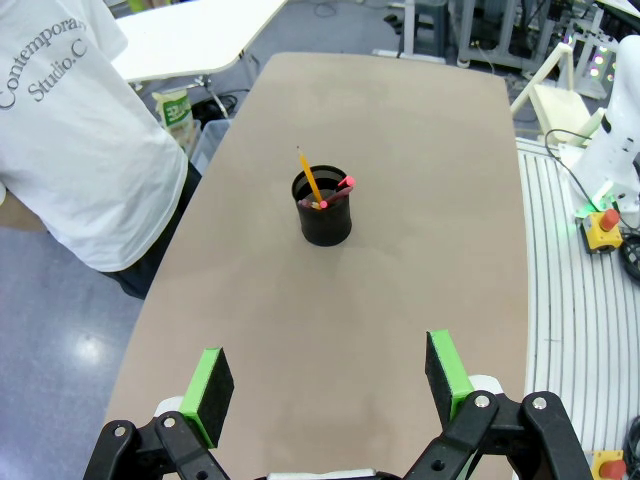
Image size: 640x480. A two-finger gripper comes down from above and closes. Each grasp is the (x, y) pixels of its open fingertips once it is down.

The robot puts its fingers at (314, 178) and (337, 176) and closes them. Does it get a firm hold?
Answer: No

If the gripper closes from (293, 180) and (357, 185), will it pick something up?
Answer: Yes

